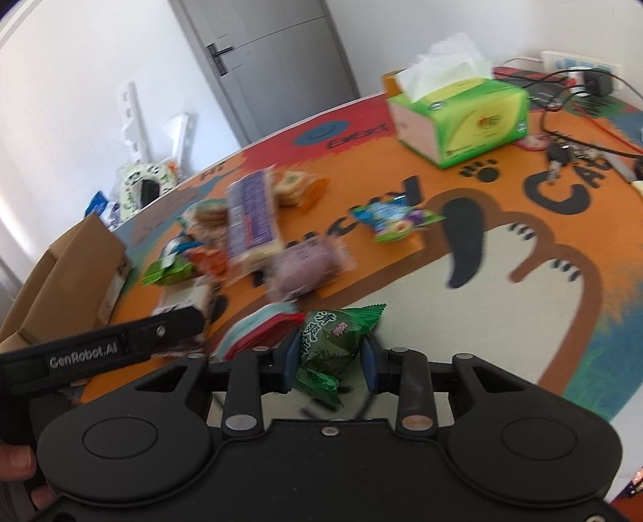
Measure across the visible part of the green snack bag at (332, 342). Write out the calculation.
Physical span ≈ 2.6 cm
Endpoints: (302, 329), (356, 354)
Span in the image = √((356 − 302)² + (354 − 329)²) = 60 px
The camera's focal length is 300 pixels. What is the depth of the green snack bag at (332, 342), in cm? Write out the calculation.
Depth = focal length × physical span / span in the image = 300 × 2.6 / 60 = 13.0 cm
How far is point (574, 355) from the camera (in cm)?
11.4
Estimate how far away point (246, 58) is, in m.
1.436
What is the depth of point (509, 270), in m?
0.166
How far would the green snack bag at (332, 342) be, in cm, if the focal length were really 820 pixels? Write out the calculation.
Depth = focal length × physical span / span in the image = 820 × 2.6 / 60 = 35.5 cm
